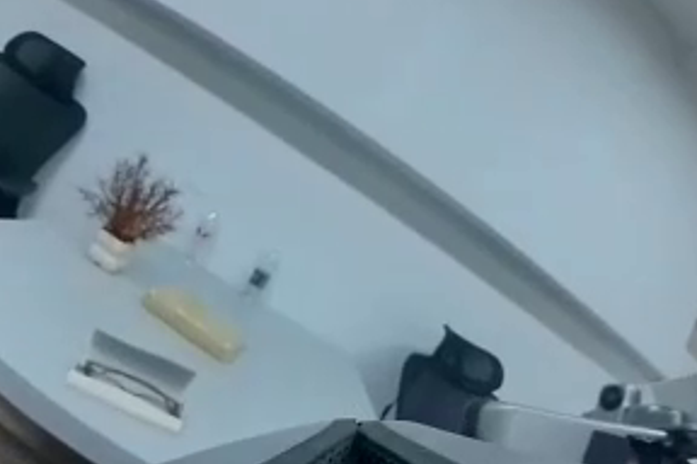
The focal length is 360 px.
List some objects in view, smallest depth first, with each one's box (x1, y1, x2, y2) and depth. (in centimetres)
yellow pouch: [143, 288, 244, 362]; 73.7 cm
black office chair: [5, 31, 85, 99]; 110.0 cm
black office chair: [382, 326, 503, 435]; 124.6 cm
small glass bottle: [189, 213, 218, 266]; 129.2 cm
small glass bottle: [242, 251, 278, 300]; 134.7 cm

